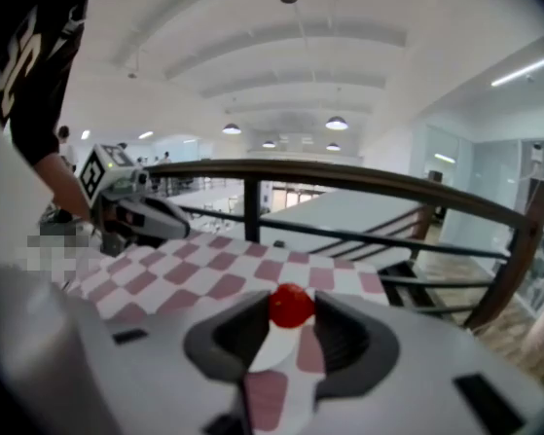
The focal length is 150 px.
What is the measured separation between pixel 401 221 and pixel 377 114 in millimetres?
4045

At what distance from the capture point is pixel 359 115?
4181 mm

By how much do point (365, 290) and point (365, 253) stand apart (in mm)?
1958

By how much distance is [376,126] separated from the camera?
3549 mm

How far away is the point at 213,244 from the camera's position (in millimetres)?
515

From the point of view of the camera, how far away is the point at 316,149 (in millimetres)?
6410

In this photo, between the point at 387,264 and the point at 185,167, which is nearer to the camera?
the point at 185,167

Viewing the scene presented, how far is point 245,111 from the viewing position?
17.497 ft

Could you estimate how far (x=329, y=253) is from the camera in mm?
2079

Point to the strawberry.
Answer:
(291,304)

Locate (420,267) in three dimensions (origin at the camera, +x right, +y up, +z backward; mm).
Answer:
(2029, -680, -1357)

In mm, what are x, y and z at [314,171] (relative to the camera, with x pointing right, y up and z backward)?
(138, 152, -456)

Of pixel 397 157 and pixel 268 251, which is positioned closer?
pixel 268 251

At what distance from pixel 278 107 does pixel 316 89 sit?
5.754 ft

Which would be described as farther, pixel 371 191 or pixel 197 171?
pixel 197 171

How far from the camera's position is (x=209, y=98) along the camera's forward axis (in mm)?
4584

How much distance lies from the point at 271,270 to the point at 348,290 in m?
0.21

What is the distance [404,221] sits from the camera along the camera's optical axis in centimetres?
155.5
